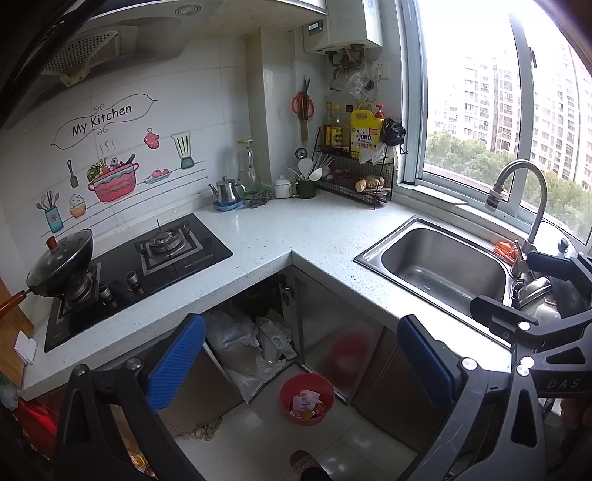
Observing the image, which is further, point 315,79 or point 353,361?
point 315,79

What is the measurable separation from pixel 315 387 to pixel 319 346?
275mm

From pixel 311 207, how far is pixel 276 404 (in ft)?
3.160

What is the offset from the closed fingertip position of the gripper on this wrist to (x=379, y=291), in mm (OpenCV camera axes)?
(181, 65, 356)

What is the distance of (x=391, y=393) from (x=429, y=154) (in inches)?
37.31

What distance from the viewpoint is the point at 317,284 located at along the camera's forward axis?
61.7 centimetres

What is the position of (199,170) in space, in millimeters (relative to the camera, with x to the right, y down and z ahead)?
(-444, -343, 895)

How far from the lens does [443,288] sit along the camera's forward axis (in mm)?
721

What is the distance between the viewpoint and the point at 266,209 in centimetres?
88.6

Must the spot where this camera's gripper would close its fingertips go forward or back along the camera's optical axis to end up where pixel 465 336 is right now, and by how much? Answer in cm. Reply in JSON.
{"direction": "forward", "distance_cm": 21.5}

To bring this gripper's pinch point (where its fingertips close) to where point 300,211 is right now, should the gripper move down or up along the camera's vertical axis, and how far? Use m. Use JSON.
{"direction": "up", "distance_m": 0.176}

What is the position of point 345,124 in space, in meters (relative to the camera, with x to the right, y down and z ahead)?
(0.200, -0.543, 0.879)

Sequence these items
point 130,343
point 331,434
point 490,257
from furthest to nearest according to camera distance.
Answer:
point 331,434, point 490,257, point 130,343

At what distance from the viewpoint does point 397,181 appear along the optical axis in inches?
35.11

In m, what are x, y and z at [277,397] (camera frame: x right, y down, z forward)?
(-0.115, 0.766, 0.968)

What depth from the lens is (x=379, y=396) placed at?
0.643m

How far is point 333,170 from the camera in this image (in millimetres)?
1078

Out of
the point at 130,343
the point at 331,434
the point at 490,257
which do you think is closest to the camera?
the point at 130,343

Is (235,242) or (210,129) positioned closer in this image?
(235,242)

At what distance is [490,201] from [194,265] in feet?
2.711

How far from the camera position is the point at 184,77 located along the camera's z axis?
64.5 centimetres

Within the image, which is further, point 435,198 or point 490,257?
point 435,198

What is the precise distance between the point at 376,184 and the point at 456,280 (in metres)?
0.501

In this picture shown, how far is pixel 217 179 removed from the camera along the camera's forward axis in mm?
968

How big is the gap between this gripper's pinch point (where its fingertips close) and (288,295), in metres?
0.690

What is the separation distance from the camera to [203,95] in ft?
2.428

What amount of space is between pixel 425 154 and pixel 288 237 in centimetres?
69.1
